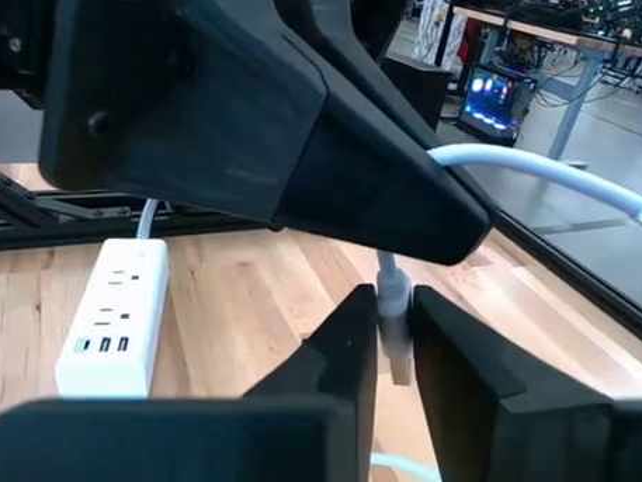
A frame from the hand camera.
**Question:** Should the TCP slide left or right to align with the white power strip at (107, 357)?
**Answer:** left

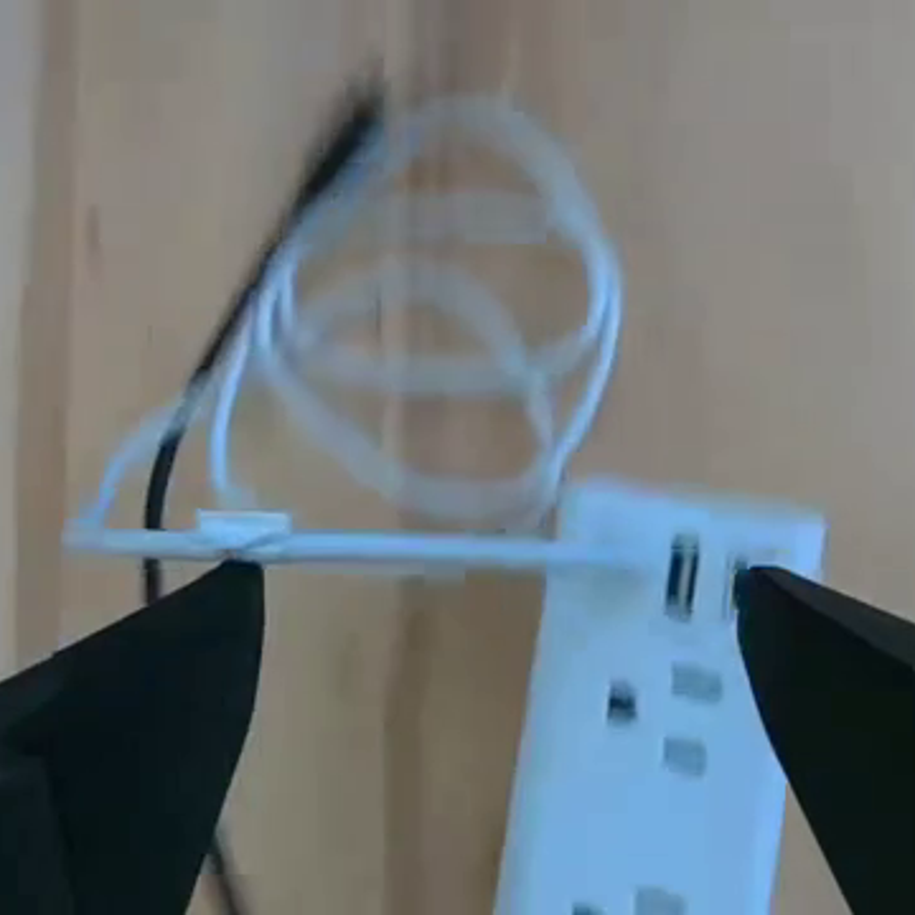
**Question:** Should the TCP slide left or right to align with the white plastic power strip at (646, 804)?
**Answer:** right

